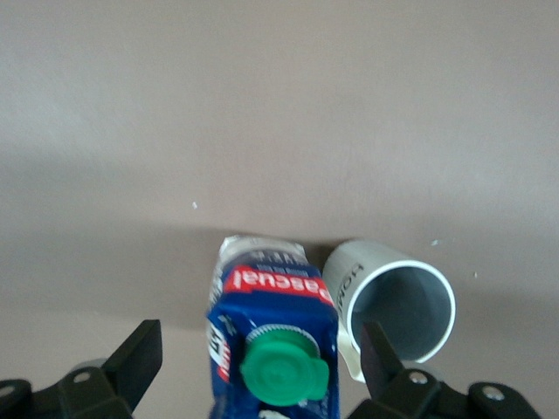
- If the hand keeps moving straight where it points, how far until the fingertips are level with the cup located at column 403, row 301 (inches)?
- Approximately 4.8in.
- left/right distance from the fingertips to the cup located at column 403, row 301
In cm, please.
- Maybe 11.3cm to the right.
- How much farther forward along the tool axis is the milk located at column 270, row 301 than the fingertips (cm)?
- Something like 0.7cm.
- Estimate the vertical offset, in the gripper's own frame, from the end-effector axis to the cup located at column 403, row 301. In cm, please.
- The gripper should go 2.4cm down.
